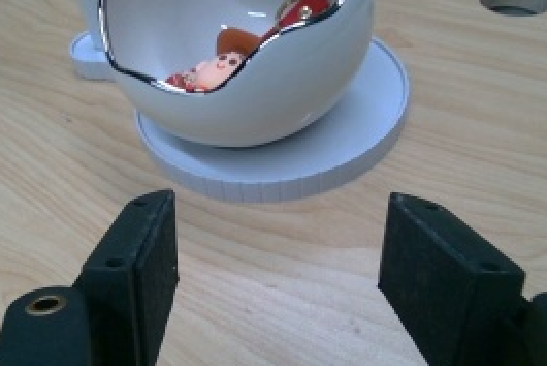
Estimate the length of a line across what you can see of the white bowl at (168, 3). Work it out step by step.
Real span ≈ 12.3 cm
Opposite edges: (108, 54), (364, 54)
Span in pixels = 364 - 108 = 256 px
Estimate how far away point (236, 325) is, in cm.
19.5
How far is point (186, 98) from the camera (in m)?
0.192
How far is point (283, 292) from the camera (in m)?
0.202
